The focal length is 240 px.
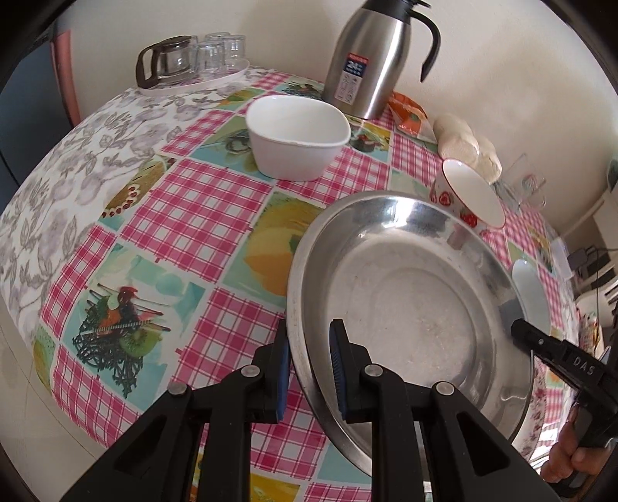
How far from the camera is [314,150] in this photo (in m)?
0.201

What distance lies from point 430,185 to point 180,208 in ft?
1.092

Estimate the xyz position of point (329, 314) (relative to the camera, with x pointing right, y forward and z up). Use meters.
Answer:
(0.013, 0.150, -0.032)

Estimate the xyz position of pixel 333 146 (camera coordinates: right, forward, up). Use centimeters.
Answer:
(2.4, 20.0, 11.1)

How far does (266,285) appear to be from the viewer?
0.192 meters

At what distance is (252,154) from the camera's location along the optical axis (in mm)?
261

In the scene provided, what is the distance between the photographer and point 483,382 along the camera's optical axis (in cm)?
14.9

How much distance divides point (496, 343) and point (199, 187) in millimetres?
342

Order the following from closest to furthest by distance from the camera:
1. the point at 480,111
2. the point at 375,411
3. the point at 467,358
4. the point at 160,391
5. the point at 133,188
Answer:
the point at 375,411, the point at 160,391, the point at 467,358, the point at 133,188, the point at 480,111

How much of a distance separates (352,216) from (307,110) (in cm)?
17.7

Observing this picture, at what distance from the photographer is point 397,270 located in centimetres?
18.4

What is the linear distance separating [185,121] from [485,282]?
44.6cm

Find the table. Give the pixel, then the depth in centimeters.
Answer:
[216, 216], 21.2 centimeters

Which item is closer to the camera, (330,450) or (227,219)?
(330,450)

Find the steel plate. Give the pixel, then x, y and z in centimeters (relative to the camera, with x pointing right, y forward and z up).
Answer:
[410,305], at (8.0, 17.2, -3.1)

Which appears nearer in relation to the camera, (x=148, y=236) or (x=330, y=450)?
(x=330, y=450)

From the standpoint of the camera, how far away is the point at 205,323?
0.548 feet

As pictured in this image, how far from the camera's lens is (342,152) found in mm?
298

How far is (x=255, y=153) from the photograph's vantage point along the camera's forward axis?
22.1cm
